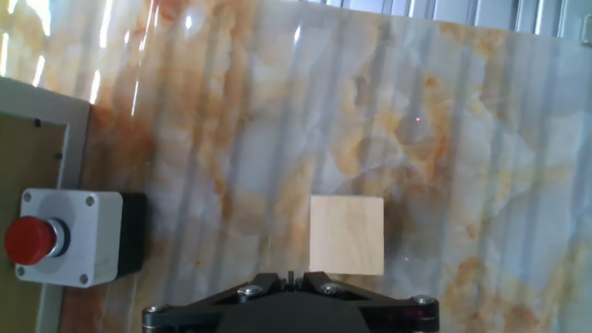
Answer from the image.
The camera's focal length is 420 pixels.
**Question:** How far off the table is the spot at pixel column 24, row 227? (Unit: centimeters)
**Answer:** 10.0 centimetres.

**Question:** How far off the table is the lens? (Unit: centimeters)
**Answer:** 39.4 centimetres.

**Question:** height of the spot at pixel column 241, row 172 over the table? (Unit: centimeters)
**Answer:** 0.0 centimetres.

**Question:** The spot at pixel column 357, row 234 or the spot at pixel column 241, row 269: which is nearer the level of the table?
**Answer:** The spot at pixel column 241, row 269.

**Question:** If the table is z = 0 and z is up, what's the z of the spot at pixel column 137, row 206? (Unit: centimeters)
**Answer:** 2.5 centimetres.

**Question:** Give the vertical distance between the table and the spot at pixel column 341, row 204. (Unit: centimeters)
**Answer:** 5.9 centimetres.

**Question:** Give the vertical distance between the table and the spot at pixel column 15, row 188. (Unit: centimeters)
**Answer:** 6.8 centimetres.

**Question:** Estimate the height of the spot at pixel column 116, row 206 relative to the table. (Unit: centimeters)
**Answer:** 5.6 centimetres.

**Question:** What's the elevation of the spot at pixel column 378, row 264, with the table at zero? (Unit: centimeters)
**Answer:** 5.9 centimetres.

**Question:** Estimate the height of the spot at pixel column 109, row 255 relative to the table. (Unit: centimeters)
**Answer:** 6.1 centimetres.

